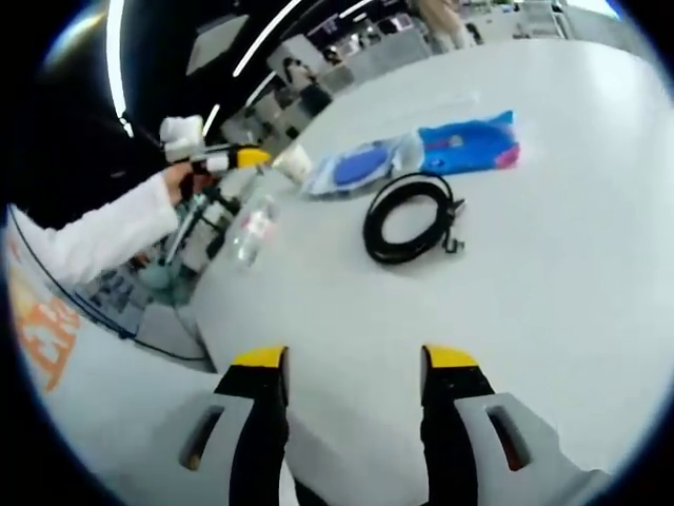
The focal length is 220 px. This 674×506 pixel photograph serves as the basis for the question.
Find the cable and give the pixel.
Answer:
(409, 218)

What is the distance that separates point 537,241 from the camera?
5.16 inches

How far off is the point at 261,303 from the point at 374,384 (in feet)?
0.722

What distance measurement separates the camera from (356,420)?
13.9 cm

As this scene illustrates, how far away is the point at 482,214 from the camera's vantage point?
0.586ft

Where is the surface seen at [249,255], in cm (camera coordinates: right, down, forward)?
(-19.4, 1.7, 40.2)

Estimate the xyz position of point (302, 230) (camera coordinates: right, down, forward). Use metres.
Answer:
(-0.075, -0.026, 0.354)

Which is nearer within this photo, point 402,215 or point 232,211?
point 402,215

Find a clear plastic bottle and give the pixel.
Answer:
(253,227)

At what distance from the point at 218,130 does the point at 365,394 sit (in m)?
5.422

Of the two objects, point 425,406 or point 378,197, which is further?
point 378,197

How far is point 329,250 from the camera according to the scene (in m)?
0.284

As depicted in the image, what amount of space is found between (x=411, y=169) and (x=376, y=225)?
0.307 feet

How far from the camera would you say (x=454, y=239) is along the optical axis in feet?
0.556

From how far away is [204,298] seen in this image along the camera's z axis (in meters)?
0.494

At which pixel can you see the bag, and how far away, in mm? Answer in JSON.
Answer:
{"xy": [417, 153], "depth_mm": 260}

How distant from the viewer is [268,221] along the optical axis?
43.9 cm

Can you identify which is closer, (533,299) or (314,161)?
(533,299)

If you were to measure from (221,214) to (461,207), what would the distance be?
2.063 meters

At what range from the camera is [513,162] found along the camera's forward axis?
17.8 centimetres
